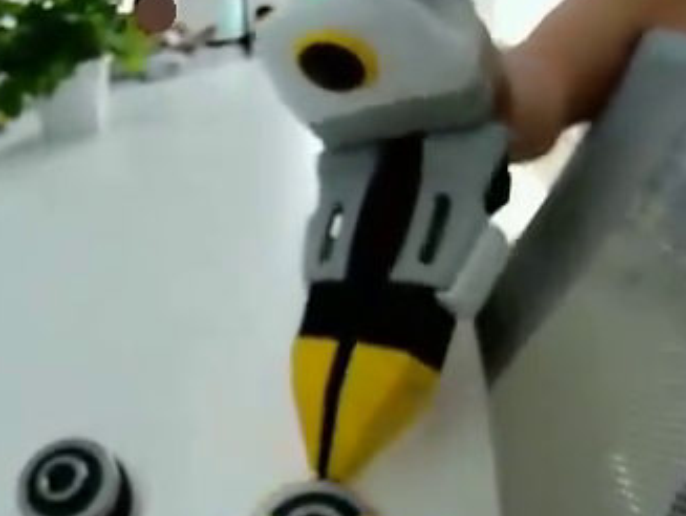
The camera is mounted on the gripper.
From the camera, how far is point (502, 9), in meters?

4.295 m

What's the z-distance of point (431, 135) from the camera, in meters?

0.155 m

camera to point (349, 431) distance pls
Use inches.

5.4 in

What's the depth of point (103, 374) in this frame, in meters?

0.189 m

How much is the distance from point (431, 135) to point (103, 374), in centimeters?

18.1 cm

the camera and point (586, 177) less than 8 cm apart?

no

